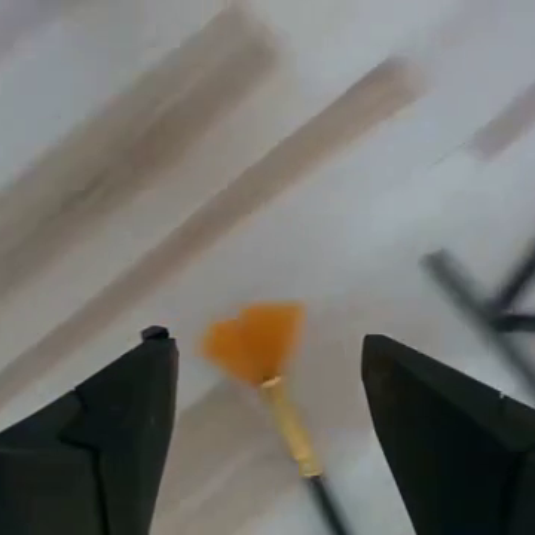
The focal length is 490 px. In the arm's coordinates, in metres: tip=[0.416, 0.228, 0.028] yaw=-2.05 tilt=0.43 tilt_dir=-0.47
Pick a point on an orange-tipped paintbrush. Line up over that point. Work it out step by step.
Orange-tipped paintbrush: at (251, 341)
Where the gripper would land: (264, 340)
Offset right in the image: about -0.004 m
Offset up in the image: about 0.000 m
Image right, in the arm's axes = (cos(yaw), sin(yaw)) = (cos(-2.05), sin(-2.05)) = (-0.461, -0.887)
Image up, in the arm's axes = (-sin(yaw), cos(yaw)) = (0.887, -0.461)
Move = offset right * image right + offset up * image up = -0.004 * (-0.461, -0.887) + 0.000 * (0.887, -0.461) = (0.002, 0.004) m
New position = tip + move = (0.416, 0.228) + (0.002, 0.004) = (0.418, 0.232) m
Length of the move = sqrt(0.002^2 + 0.004^2) = 0.004 m
Lined up already (within 0.02 m)? 0.004 < 0.02, so yes
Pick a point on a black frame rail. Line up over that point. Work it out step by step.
Black frame rail: at (492, 314)
Where the gripper would land: (264, 340)
Offset right in the image: about 0.068 m
Offset up in the image: about 0.008 m
Image right, in the arm's axes = (cos(yaw), sin(yaw)) = (cos(-2.05), sin(-2.05)) = (-0.461, -0.887)
Image up, in the arm's axes = (-sin(yaw), cos(yaw)) = (0.887, -0.461)
Move = offset right * image right + offset up * image up = 0.068 * (-0.461, -0.887) + 0.008 * (0.887, -0.461) = (-0.024, -0.064) m
New position = tip + move = (0.416, 0.228) + (-0.024, -0.064) = (0.392, 0.164) m
Length of the move = sqrt((-0.024)^2 + (-0.064)^2) = 0.068 m
Lined up already (within 0.02 m)? 0.068 >= 0.02, so no
